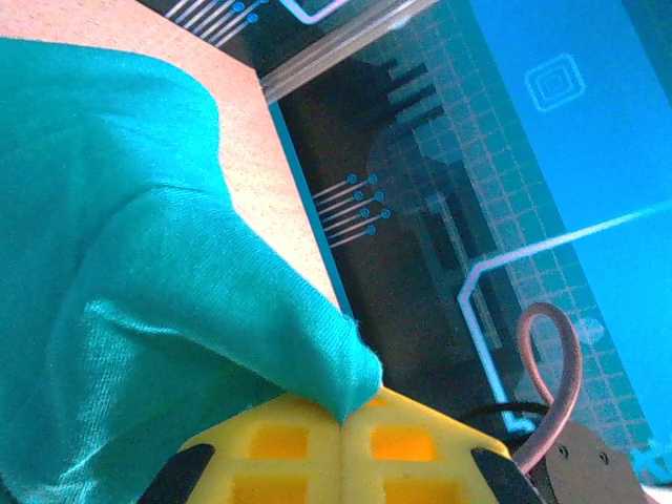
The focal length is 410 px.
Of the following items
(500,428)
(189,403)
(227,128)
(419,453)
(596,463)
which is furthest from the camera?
(500,428)

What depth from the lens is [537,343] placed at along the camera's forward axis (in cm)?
68.7

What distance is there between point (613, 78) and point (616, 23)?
0.08 metres

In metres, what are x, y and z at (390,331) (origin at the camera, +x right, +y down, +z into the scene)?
(0.105, 0.155, 0.794)

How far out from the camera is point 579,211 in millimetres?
652

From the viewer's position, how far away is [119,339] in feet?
0.29

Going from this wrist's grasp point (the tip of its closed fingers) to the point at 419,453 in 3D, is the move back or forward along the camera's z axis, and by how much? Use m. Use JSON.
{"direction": "back", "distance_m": 0.022}

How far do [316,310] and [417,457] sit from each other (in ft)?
0.10

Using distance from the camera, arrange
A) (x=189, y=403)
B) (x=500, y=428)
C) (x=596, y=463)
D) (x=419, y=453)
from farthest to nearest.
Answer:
1. (x=500, y=428)
2. (x=596, y=463)
3. (x=189, y=403)
4. (x=419, y=453)

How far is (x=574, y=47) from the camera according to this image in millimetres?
647

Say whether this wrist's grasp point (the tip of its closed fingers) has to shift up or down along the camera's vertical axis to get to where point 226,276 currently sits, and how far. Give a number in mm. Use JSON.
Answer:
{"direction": "up", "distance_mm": 29}

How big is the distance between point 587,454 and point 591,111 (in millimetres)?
620

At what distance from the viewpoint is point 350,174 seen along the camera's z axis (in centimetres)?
81.9

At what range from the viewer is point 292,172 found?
0.83m

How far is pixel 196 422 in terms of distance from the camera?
94 millimetres

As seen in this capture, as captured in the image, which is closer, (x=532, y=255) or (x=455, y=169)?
(x=532, y=255)

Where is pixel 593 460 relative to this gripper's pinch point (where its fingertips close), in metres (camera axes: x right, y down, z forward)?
(0.119, 0.064, 0.096)

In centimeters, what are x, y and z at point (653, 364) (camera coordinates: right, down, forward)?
(48.6, 17.4, 61.8)

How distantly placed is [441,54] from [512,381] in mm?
595

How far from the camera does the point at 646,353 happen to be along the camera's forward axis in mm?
622

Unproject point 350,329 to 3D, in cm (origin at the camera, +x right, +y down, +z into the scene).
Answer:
(0.3, 1.5, 7.8)

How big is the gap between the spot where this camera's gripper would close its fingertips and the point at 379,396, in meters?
0.02

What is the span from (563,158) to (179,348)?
0.72 meters

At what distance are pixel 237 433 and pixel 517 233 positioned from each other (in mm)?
708

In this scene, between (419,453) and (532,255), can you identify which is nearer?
(419,453)

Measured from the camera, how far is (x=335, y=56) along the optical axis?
2.646 feet

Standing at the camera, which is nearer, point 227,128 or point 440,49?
point 227,128
